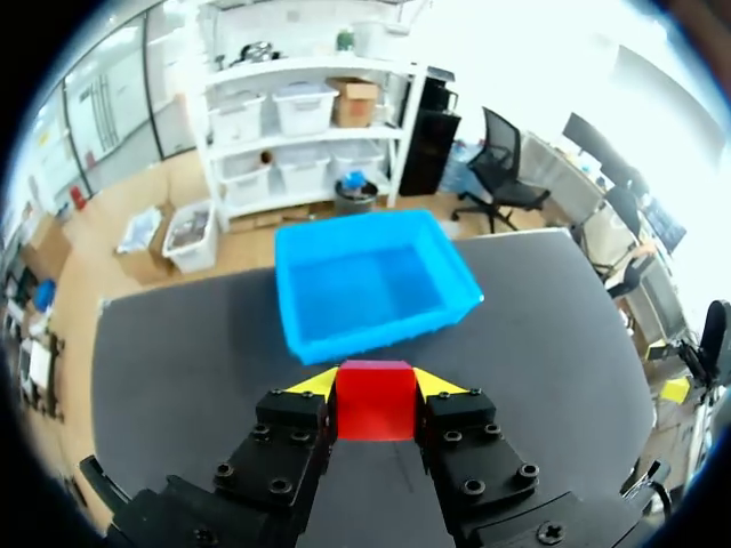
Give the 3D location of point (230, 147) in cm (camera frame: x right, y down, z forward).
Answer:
(-72.4, -65.3, 90.5)

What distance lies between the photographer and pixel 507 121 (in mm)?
935

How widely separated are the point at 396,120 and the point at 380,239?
4.941 feet

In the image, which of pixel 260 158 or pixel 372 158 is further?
pixel 372 158

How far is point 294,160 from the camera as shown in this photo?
1.189 m

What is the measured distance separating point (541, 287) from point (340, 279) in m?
0.393

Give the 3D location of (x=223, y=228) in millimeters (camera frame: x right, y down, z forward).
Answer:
(-978, -323, 1300)

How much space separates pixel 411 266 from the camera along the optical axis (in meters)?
0.377

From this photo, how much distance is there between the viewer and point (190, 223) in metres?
1.132

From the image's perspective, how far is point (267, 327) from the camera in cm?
28.8

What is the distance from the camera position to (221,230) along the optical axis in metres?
1.307

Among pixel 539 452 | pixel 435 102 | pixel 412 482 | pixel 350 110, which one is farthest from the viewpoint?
pixel 435 102

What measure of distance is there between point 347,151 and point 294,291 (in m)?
1.332

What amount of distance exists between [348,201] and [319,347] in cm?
112.4

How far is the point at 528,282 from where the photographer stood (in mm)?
407

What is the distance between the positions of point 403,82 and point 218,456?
1.872 metres

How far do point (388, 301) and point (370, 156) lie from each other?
1.278m

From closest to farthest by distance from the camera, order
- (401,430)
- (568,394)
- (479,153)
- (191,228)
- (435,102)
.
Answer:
(401,430)
(568,394)
(191,228)
(435,102)
(479,153)

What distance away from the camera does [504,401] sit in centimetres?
26.8

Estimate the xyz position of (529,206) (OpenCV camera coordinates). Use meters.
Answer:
(0.947, -0.453, 1.221)

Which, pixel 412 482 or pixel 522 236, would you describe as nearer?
pixel 412 482

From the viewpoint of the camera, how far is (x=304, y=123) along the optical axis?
0.939 m

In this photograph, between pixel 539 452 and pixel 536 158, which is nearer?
pixel 539 452
